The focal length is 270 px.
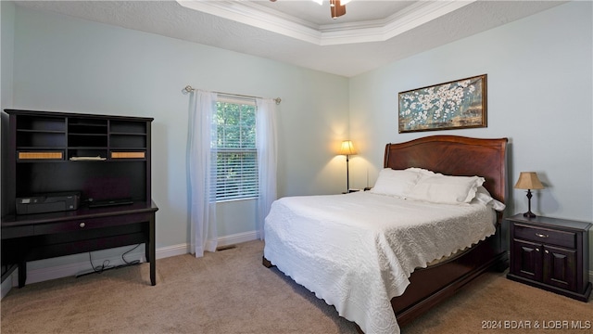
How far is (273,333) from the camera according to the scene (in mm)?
1783

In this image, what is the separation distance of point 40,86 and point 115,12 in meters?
1.01

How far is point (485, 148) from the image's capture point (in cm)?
300

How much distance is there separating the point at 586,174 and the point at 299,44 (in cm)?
322

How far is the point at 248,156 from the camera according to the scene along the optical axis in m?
3.78

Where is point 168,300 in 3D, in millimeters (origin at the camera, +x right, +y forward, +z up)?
(-1057, 2211, -1095)

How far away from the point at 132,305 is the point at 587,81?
4367mm

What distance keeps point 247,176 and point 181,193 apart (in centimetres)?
90

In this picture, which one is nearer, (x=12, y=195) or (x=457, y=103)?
(x=12, y=195)

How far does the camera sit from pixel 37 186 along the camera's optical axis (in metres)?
2.50

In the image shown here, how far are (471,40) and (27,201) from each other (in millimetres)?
4754

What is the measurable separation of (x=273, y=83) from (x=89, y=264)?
3075 mm

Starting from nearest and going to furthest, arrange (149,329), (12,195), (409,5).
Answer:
(149,329) < (12,195) < (409,5)

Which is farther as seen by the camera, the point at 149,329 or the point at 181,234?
the point at 181,234

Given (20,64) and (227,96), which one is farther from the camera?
(227,96)

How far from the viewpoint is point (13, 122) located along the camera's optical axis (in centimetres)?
222

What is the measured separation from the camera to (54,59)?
8.60ft

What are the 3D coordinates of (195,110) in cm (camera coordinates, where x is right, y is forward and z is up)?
(-123, 326, 68)

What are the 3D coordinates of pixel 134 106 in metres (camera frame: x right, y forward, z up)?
(-1.80, 2.98, 0.67)

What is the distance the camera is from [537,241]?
2.38 metres

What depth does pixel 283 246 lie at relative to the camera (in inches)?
99.4

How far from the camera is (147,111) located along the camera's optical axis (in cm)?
305

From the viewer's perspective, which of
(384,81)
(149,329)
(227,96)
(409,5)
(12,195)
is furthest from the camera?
(384,81)
